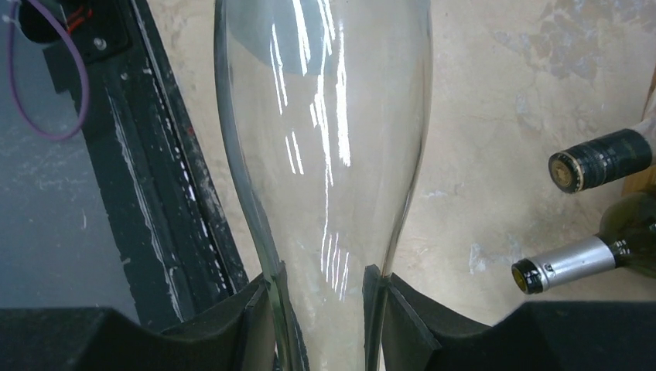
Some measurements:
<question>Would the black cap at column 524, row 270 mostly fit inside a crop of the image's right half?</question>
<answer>yes</answer>
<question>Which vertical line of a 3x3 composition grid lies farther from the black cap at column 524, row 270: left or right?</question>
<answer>left</answer>
